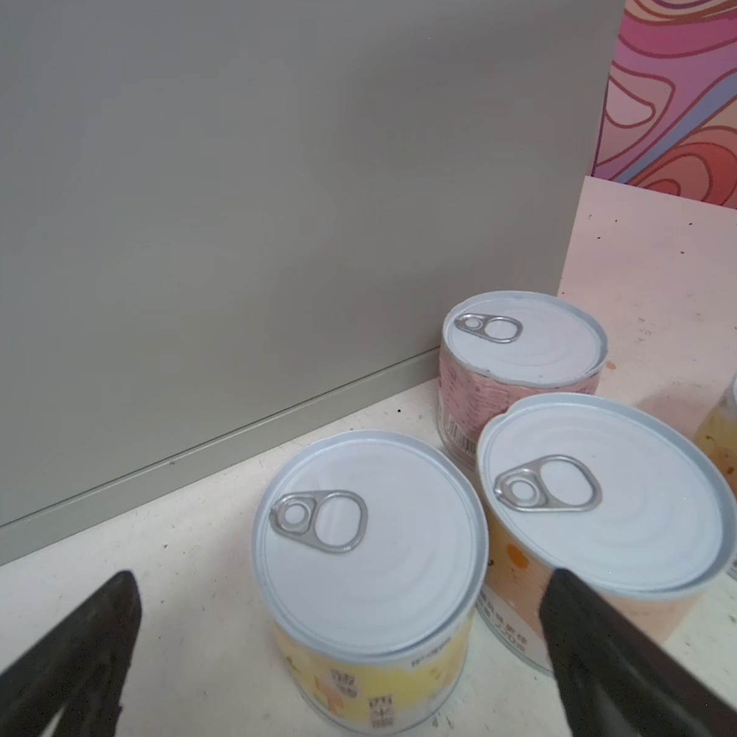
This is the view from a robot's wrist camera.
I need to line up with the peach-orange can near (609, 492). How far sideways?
Close to 8.9 cm to the right.
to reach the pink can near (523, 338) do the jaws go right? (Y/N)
Y.
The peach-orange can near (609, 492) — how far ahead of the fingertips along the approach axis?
It's 4.0 cm.
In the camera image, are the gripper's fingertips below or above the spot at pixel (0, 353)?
In the camera image, the gripper's fingertips are below the spot at pixel (0, 353).
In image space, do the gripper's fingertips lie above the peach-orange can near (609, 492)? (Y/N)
N.
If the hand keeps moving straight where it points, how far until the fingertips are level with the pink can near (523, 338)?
Around 12.1 cm forward.
